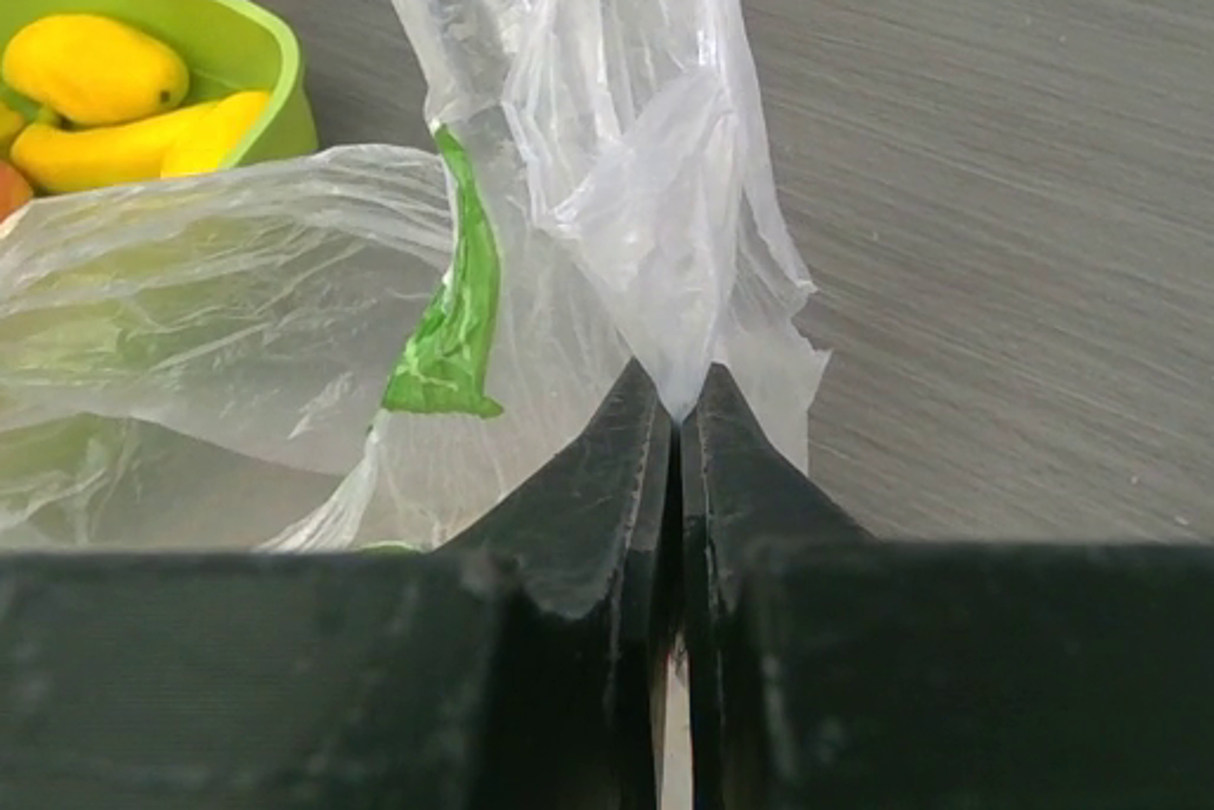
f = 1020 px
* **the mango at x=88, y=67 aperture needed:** 0.06m
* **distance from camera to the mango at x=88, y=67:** 0.57m
